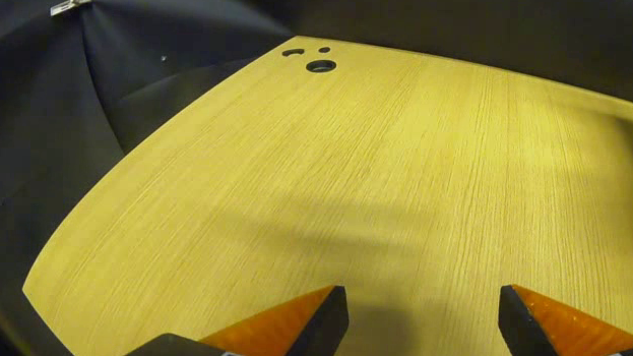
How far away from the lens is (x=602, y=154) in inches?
12.09

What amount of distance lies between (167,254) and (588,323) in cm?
32.8

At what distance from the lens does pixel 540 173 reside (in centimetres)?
30.6

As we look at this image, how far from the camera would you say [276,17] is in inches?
23.48

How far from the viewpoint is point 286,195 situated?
334 millimetres

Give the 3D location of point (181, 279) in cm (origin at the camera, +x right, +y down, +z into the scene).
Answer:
(-13.1, 10.4, 27.2)

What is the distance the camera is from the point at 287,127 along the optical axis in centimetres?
42.0

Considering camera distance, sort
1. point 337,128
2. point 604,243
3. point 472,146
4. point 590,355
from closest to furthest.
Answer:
1. point 590,355
2. point 604,243
3. point 472,146
4. point 337,128

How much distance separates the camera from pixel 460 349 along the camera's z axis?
19.4cm

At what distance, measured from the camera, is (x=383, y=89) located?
467mm

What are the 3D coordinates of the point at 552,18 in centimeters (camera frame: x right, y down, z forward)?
(34.5, -28.3, 34.6)

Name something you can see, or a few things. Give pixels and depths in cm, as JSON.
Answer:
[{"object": "wooden desktop", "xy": [380, 180], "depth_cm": 33.4}]

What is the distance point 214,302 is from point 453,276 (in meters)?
0.204

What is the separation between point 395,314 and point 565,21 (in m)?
0.518

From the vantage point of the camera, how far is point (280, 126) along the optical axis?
0.423 metres

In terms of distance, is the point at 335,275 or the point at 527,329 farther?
the point at 335,275

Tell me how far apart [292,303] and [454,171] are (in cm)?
26.3

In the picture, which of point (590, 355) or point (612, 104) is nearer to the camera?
point (590, 355)
